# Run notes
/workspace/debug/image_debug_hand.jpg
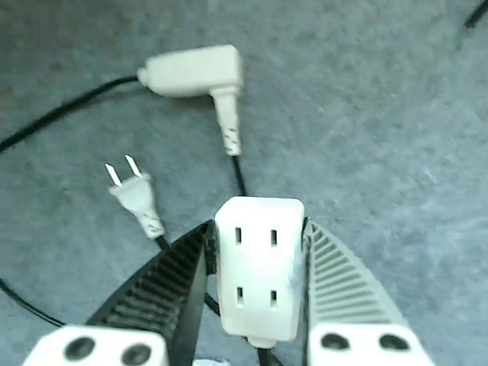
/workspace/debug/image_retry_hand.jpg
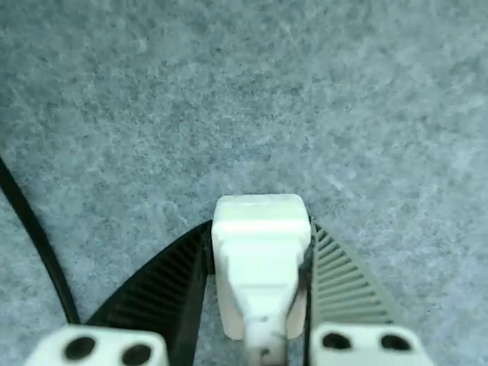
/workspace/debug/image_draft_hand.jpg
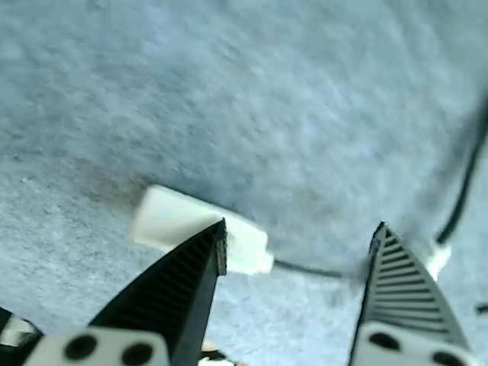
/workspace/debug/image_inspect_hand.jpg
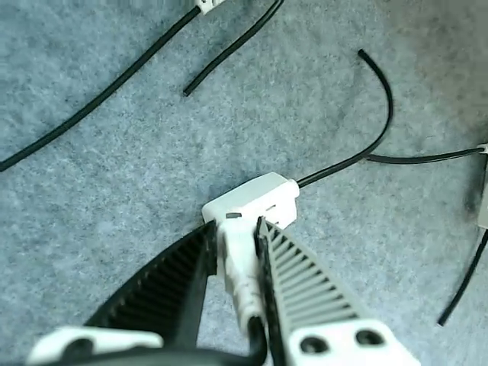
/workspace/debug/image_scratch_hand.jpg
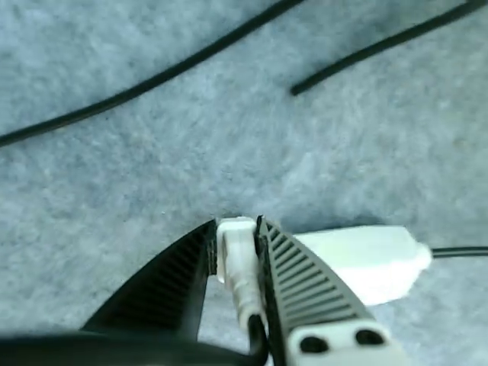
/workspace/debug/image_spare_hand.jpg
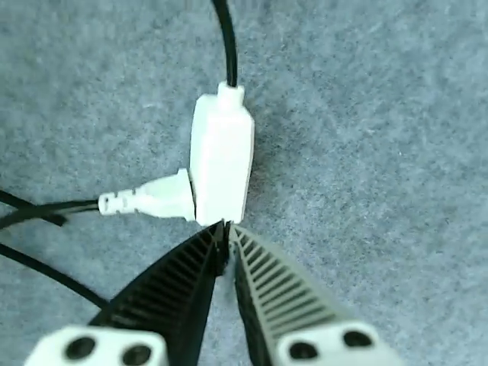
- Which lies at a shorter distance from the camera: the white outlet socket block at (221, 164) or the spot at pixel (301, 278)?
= spot at pixel (301, 278)
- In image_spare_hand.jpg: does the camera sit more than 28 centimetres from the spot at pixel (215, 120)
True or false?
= false
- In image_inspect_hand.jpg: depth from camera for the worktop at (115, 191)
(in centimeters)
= 16.6
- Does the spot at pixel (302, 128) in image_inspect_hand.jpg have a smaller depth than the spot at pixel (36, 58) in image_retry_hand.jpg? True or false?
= false
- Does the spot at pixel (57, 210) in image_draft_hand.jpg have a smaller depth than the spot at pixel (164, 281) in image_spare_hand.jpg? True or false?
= false
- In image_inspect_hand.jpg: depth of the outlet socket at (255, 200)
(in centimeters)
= 18.0
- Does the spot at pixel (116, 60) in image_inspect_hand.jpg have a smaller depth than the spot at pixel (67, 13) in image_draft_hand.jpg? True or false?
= false
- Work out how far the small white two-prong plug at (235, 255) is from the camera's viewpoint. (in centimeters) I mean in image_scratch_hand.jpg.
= 11.6
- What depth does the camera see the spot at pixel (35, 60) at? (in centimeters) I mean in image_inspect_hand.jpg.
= 14.4
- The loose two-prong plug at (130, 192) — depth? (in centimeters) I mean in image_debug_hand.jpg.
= 20.8
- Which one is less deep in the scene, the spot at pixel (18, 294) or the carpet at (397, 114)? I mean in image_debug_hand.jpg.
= carpet at (397, 114)
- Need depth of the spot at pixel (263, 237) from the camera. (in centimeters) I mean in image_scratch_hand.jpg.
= 11.9
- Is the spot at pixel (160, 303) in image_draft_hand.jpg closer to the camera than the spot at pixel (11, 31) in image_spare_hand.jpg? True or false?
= true
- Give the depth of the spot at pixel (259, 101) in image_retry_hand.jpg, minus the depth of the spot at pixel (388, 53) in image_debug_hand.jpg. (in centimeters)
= -7.4
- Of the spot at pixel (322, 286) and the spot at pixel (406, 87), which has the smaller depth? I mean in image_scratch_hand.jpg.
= spot at pixel (322, 286)
